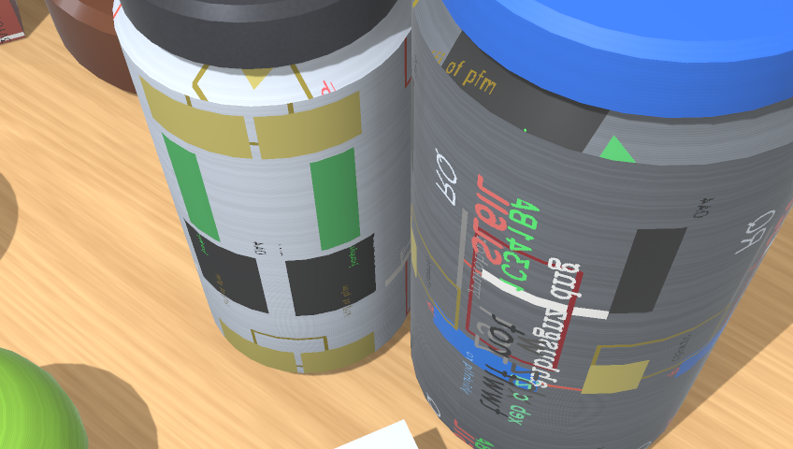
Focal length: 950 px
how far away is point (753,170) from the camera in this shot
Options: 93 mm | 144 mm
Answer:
144 mm
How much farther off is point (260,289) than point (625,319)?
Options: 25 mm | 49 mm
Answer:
49 mm
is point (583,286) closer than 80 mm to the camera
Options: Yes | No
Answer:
No
